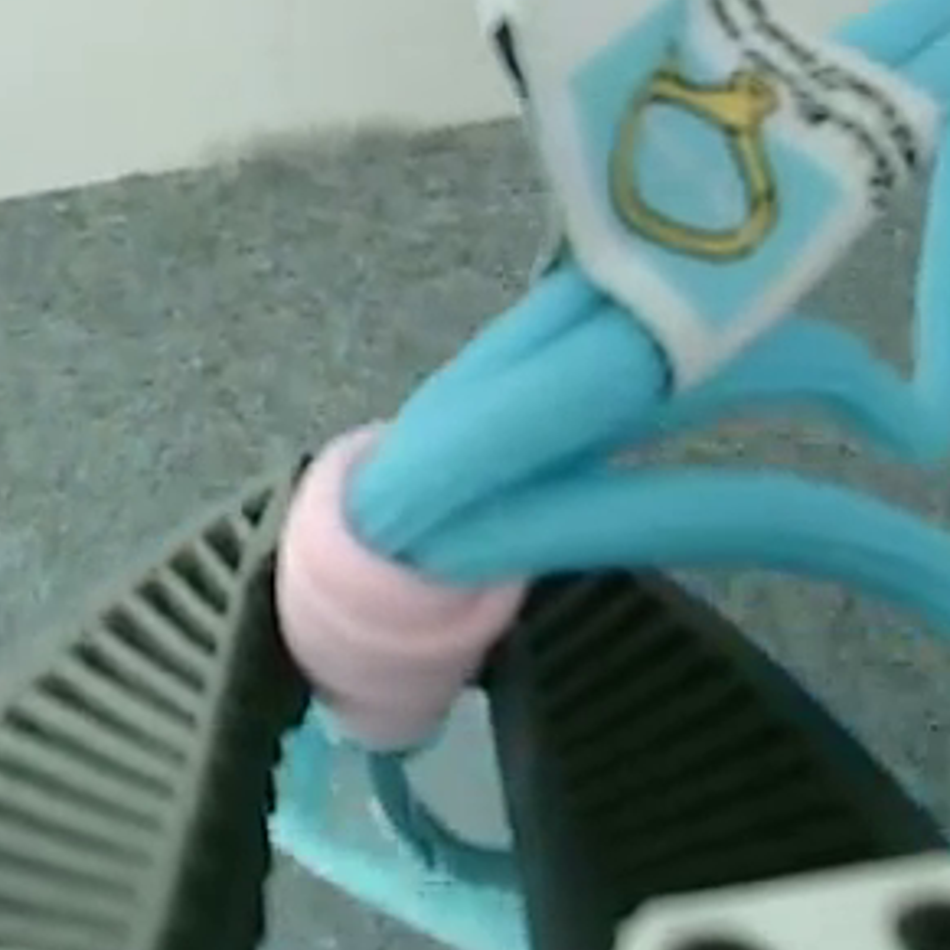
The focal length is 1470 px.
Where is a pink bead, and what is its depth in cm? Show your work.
Location: (367, 615)
Opposite edges: (294, 495), (460, 688)
Span in pixels = sqrt((460 - 294)**2 + (688 - 495)**2) = 255 px
Physical span ~ 1.9 cm
Depth = focal length * physical span / span in pixels = 1470 * 1.9 / 255 = 11.0 cm
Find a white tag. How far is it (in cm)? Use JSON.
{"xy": [716, 109], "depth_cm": 9.6}
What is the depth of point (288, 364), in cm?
37.5
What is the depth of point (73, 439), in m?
0.368
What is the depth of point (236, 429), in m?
0.366
